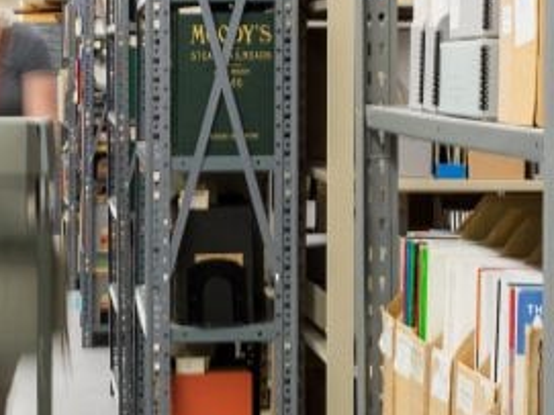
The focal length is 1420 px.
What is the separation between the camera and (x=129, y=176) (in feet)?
19.8

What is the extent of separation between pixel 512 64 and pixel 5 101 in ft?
14.3

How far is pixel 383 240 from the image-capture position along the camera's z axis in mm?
2167

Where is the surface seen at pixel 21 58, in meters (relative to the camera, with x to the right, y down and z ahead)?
(-1.03, -0.60, 5.68)

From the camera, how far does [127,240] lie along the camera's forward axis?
20.1 feet

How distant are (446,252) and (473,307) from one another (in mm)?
206

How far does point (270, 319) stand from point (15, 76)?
2.27 metres

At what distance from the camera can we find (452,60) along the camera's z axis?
6.00ft

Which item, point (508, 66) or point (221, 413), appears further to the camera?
point (221, 413)

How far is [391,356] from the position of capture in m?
2.13

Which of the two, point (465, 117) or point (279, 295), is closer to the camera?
point (465, 117)

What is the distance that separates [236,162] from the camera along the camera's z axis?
146 inches

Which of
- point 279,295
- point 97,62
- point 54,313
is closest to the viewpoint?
point 279,295

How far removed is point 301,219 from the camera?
3698mm

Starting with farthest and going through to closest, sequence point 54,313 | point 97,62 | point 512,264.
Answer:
point 97,62
point 54,313
point 512,264

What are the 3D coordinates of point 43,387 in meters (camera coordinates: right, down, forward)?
(-0.86, 0.66, 5.27)

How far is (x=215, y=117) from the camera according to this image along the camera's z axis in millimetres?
3722

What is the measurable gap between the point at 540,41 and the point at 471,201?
3318 millimetres

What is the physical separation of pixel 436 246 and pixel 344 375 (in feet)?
2.88

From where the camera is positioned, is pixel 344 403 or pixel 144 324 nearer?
pixel 344 403

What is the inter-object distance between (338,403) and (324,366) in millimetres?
852

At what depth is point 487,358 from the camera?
1791mm

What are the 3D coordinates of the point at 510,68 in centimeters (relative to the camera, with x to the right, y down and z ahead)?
(26, -15, 158)
